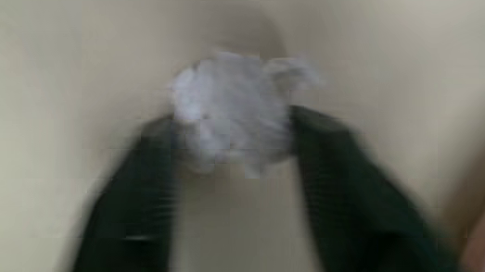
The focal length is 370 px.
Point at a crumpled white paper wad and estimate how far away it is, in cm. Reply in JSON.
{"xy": [230, 109], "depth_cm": 9.0}
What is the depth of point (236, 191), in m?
0.098
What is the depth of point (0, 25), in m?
0.099
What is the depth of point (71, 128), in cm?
9.8
